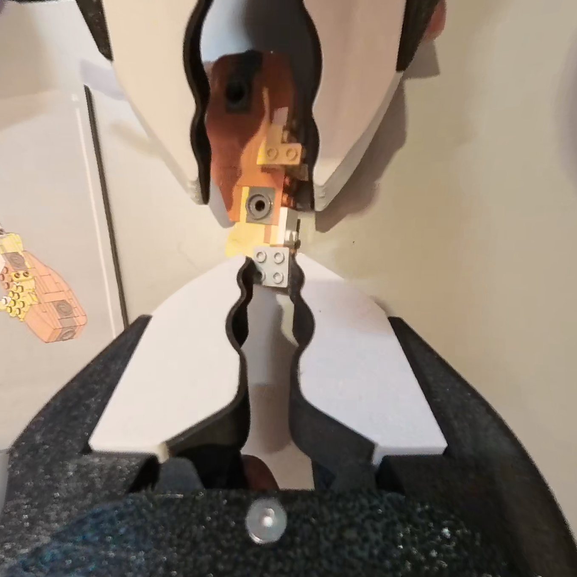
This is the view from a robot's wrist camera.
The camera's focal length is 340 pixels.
[request] If you stretched a string from the spot at <204, 372> straight to the grey plate @ <272, 266>, how long would it be, in cm?
[reply] 6.9
[request] which one is more distant the grey plate @ <272, 266> or the spot at <267, 402>
[reply] spot at <267, 402>
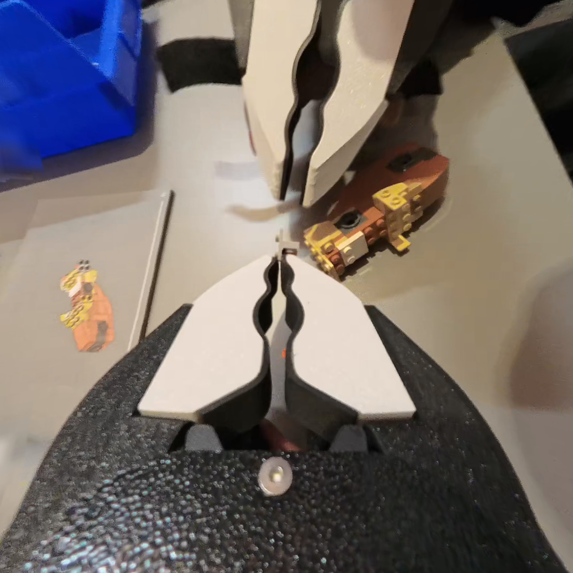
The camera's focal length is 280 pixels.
[request] If you stretched a string from the tabletop @ <491, 310> straight to the open instruction booklet @ <87, 306>, how long would it be, in cm?
[reply] 25.6
[request] which one is more distant the partly built model @ <375, 214> or the blue bin @ <36, 64>
[reply] blue bin
